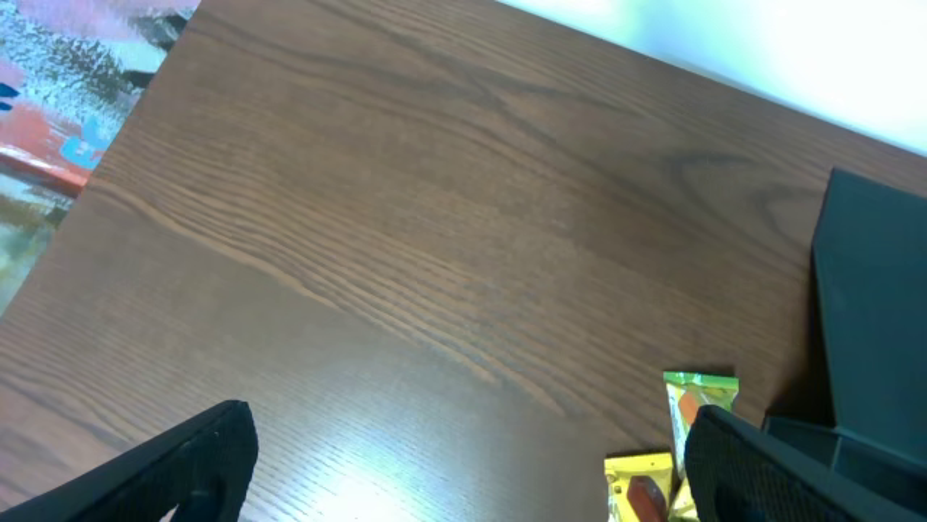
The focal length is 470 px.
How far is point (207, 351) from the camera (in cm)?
43.0
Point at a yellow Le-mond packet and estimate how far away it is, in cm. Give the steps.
Location: (639, 476)
Opposite edges: (610, 492), (669, 486)
Apparent size = √((669 - 610)² + (492 - 486)²) = 59 px
Physical size ≈ 4.6 cm
Depth = focal length · physical size / apparent size = 470 · 4.6 / 59 = 36.6 cm
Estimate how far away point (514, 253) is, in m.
0.435
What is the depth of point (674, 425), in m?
0.391
